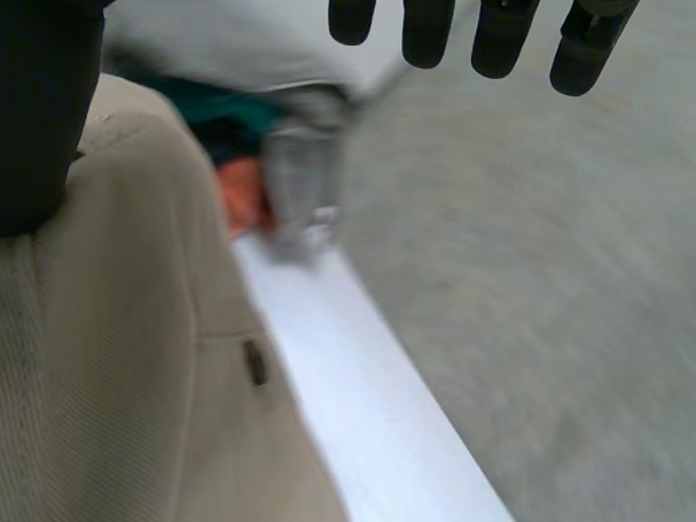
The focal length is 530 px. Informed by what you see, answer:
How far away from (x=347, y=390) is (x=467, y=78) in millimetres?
553

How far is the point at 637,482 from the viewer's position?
54.3 cm

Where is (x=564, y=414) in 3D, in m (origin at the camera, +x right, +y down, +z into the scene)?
(0.242, 0.172, 0.599)

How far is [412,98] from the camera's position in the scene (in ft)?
2.83

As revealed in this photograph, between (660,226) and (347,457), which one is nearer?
(347,457)

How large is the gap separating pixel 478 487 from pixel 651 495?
167mm

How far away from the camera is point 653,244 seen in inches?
23.70

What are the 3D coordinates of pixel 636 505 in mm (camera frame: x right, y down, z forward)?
(289, 245, 538)

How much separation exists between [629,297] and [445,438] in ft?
0.85

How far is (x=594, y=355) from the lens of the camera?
0.60m

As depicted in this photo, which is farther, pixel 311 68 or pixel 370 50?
pixel 370 50

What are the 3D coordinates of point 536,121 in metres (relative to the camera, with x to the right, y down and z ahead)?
(0.258, -0.192, 0.729)

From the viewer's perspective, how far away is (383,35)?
32.92 inches

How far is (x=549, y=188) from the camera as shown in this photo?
69.0cm

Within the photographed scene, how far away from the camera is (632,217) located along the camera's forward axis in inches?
24.52

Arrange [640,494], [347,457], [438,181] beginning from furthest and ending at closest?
1. [438,181]
2. [640,494]
3. [347,457]

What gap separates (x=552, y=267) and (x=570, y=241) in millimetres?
38

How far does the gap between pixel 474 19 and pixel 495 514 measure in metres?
0.71

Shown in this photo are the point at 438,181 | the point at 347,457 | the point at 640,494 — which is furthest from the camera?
the point at 438,181

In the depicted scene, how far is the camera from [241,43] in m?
0.52

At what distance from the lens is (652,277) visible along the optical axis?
0.59 meters

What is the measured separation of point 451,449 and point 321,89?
412 mm
